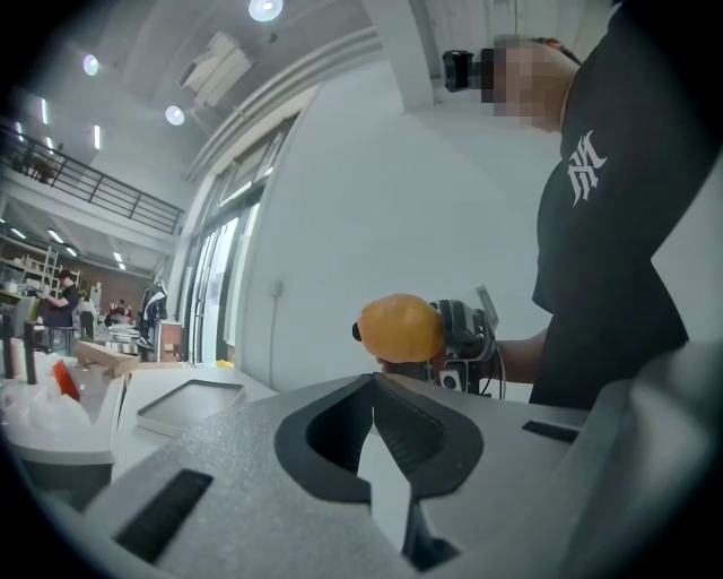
Can you tell me whether the spot at (x=224, y=277) or the spot at (x=426, y=139) is closer to the camera?
The spot at (x=426, y=139).
Estimate the true distance between the spot at (x=216, y=276) and the held food at pixel (x=398, y=328). I need it in m.
Around 2.89 m.
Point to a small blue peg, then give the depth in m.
I'd need a view that shows the small blue peg, and this one doesn't.
quick q: the spot at (x=235, y=244) farther from cam than the spot at (x=416, y=374)?
Yes.
